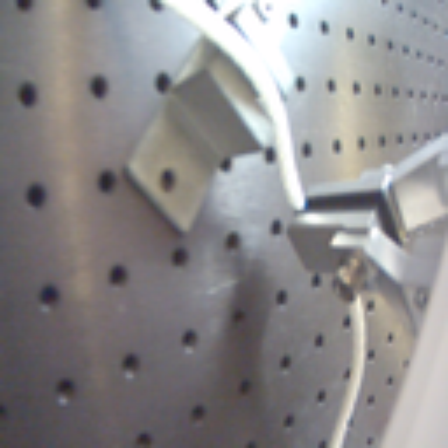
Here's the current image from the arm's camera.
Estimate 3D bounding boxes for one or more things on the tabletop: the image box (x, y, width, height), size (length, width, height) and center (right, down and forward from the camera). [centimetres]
1. metal angle bracket: [126, 38, 147, 193]; [4.6, 3.0, 2.8]; [-0.6, -2.3, 12.3] cm

